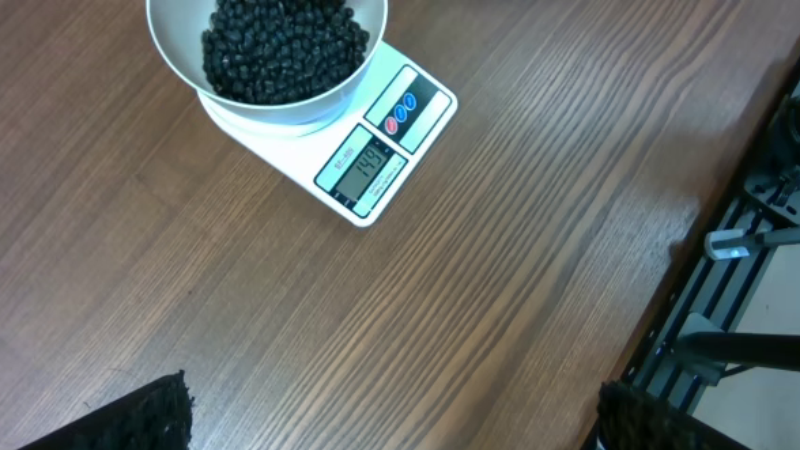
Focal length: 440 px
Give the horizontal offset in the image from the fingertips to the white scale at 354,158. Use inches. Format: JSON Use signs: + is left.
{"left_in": 1.7}

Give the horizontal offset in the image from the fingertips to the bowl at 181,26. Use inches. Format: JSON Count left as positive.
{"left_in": 6.6}

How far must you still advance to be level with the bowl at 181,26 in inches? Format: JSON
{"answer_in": 11.7}

